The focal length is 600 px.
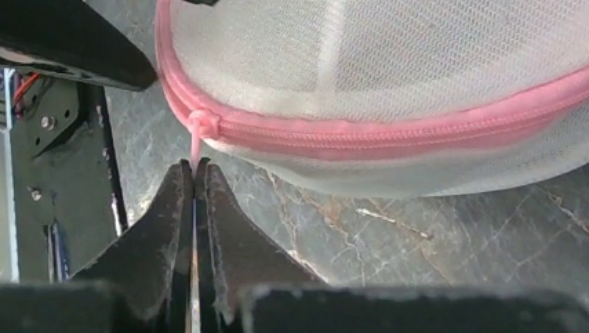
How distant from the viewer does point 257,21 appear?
0.517ft

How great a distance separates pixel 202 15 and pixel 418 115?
6.9cm

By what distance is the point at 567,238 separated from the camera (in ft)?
0.711

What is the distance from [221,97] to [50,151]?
0.315m

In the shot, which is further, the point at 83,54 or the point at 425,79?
the point at 83,54

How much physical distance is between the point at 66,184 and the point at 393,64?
1.058 ft

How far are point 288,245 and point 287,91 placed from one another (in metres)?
0.147

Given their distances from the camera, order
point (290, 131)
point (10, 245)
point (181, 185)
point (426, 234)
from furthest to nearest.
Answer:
point (10, 245) → point (426, 234) → point (290, 131) → point (181, 185)

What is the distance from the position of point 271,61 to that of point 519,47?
57 millimetres

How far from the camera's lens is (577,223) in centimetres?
21.6

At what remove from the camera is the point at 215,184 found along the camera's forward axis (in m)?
0.126

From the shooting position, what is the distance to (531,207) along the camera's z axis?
225 millimetres

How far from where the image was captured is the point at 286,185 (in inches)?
11.48

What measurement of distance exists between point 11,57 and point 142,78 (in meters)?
0.039

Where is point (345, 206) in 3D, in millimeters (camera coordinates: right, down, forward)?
(21, 17, 270)

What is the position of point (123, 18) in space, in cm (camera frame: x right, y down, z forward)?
(-12.1, -10.5, 40.6)

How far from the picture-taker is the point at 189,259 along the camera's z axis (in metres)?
0.089

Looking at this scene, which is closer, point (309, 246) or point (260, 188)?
point (309, 246)

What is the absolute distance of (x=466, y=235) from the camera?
9.32 inches

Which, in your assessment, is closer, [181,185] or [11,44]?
[181,185]

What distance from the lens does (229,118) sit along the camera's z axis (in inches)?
5.94

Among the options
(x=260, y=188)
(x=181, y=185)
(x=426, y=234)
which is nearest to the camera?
(x=181, y=185)

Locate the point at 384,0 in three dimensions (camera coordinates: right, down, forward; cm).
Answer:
(2.1, -4.0, 14.4)
